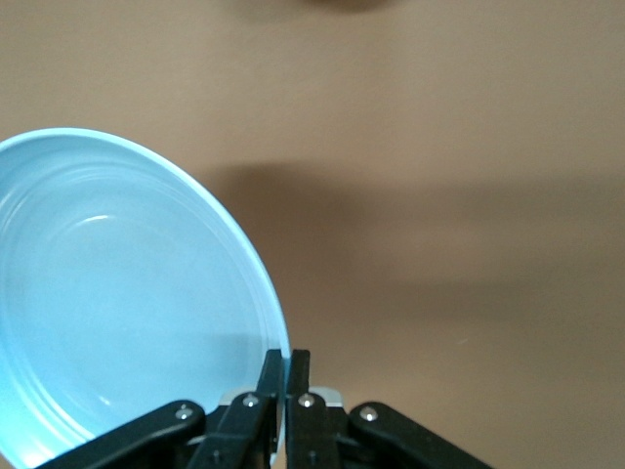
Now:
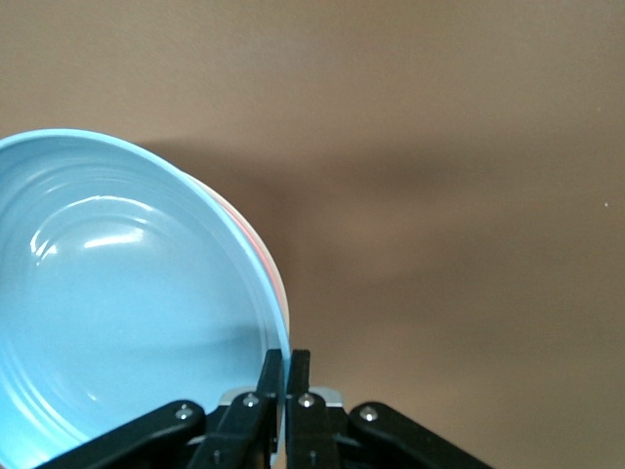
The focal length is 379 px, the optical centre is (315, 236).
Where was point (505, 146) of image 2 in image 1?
[395, 289]
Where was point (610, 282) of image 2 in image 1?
[472, 394]
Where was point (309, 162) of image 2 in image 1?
hidden
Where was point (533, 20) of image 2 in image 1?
[416, 216]
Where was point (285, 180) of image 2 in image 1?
hidden
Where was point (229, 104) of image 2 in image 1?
hidden
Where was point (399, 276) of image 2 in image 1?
[318, 360]
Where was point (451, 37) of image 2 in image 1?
[361, 218]
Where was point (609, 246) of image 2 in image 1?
[471, 368]
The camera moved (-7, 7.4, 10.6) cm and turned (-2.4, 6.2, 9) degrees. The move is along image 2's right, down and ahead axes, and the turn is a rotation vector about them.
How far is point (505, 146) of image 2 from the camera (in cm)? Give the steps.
In image 1: (395, 289)
Lens distortion: small
Corrected for the turn = (395, 289) rotated by (2.4, -6.2, -9) degrees = (359, 262)
Disparity in x = 359 - 505 = -146 px
Pixels from centre = 359 - 315 = 44 px
Depth = (focal length × move right - pixels from centre × move ahead) / disparity = (379 × (-7) - 44 × 10.6) / (-146) = (-2653 - 466.4) / (-146) = -3119.4 / (-146) = 21.4 cm
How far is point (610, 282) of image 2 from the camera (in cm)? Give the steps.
In image 1: (472, 394)
Lens distortion: small
Corrected for the turn = (472, 394) rotated by (2.4, -6.2, -9) degrees = (444, 348)
Disparity in x = 444 - 610 = -166 px
Pixels from centre = 444 - 315 = 129 px
Depth = (focal length × move right - pixels from centre × move ahead) / disparity = (379 × (-7) - 129 × 10.6) / (-166) = (-2653 - 1367.4) / (-166) = -4020.4 / (-166) = 24.2 cm
